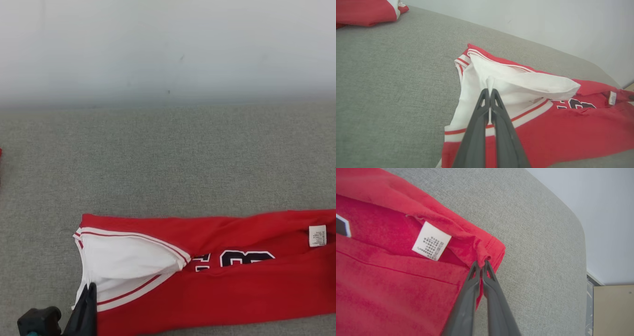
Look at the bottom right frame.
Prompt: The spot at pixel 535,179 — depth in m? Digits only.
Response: 0.275

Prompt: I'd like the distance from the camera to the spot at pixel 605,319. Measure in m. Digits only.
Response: 0.721

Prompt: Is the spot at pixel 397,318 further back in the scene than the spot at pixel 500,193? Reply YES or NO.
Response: NO.

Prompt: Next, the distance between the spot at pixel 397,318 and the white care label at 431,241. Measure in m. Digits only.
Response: 0.078

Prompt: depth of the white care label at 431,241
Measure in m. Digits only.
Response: 0.114

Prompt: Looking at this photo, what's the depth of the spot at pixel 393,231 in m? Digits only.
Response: 0.114

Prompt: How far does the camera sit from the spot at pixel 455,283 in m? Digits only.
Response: 0.126

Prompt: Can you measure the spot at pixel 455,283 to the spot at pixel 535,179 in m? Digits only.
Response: 0.303

